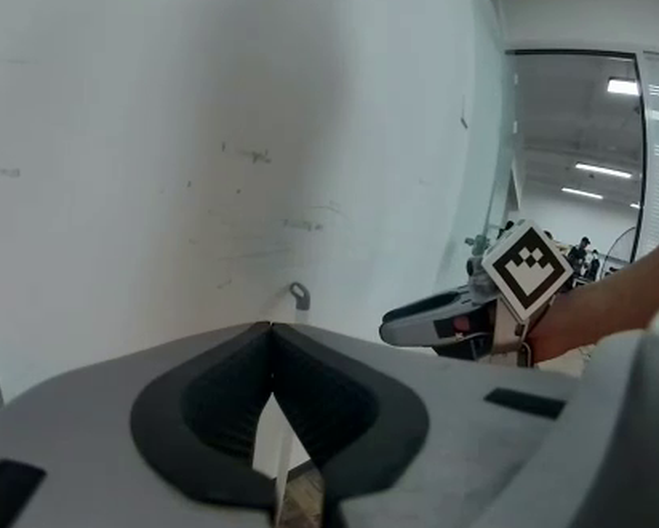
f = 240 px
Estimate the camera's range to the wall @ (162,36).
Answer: About 13.1 centimetres
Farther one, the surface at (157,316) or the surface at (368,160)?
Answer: The surface at (368,160)
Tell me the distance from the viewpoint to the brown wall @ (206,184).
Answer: Not in the image
